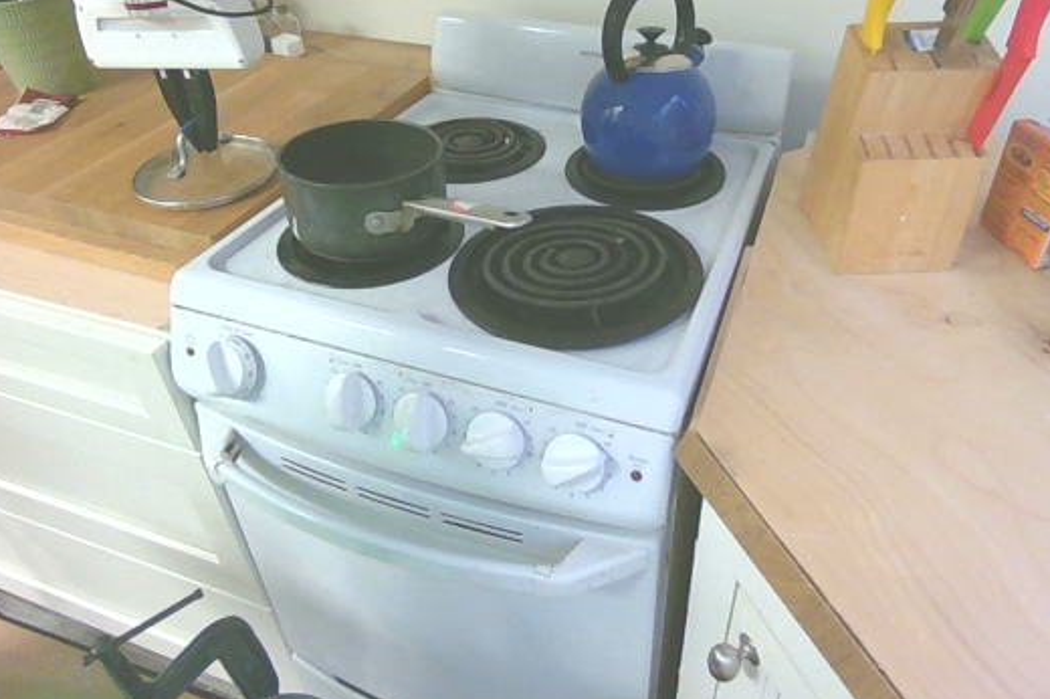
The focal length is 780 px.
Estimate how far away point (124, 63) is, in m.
0.823
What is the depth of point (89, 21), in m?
0.808
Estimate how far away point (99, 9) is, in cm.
79.7
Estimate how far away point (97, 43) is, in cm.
81.9
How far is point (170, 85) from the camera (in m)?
0.830
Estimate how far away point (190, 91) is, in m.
0.827
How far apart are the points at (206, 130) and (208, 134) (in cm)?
0.6
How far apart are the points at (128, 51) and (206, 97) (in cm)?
8.6
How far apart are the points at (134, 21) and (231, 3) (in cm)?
11.7
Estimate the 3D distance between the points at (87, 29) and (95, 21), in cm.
1.4
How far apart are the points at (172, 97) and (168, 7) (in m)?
0.104
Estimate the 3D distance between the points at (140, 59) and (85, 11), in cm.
6.9
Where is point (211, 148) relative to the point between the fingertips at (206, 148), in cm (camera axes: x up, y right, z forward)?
-0.1, 0.9, -1.0
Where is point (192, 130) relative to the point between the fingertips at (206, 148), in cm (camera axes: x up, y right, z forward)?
1.8, -0.8, -1.5
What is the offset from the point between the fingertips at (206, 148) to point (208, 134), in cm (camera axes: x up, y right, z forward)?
1.3, 1.1, -1.9
